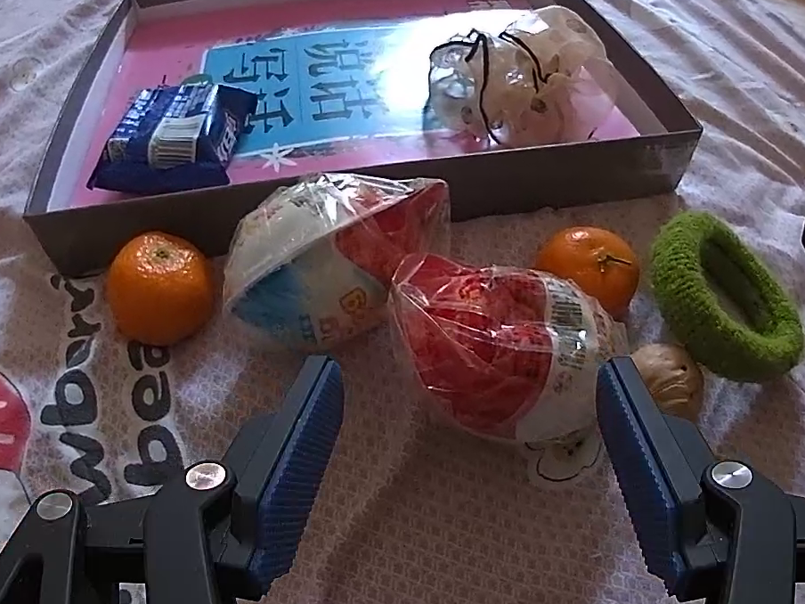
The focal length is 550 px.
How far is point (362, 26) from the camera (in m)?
0.335
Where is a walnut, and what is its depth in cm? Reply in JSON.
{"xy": [671, 375], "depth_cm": 16.9}
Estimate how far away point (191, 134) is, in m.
0.208
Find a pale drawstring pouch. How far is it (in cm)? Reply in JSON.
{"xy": [515, 83], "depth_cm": 24.2}
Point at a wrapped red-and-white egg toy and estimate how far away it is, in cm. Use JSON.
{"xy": [505, 358], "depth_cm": 13.9}
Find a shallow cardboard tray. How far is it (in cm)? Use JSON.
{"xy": [343, 119], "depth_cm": 26.4}
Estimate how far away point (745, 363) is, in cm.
17.2
